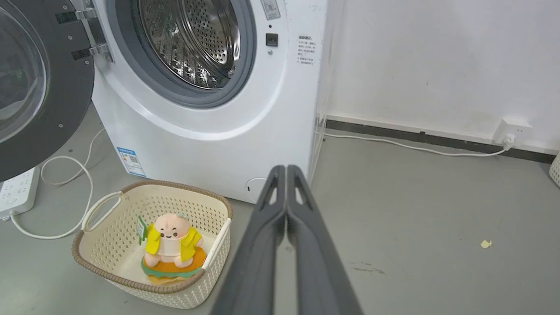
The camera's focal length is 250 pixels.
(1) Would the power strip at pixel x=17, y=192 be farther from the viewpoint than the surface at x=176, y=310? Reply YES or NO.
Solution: YES
